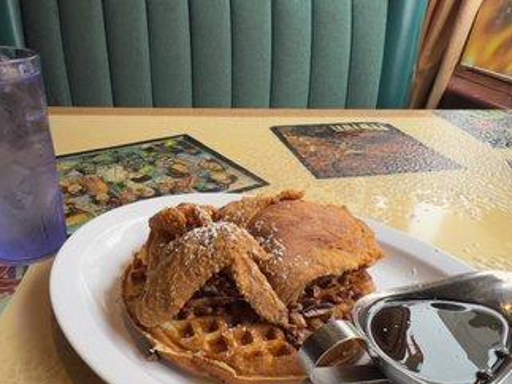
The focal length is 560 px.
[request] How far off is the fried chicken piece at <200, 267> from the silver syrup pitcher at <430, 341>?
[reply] Approx. 5.6 in.
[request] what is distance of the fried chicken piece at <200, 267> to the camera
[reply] Approx. 13.9 in.
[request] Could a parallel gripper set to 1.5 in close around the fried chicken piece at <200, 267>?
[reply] Nope.
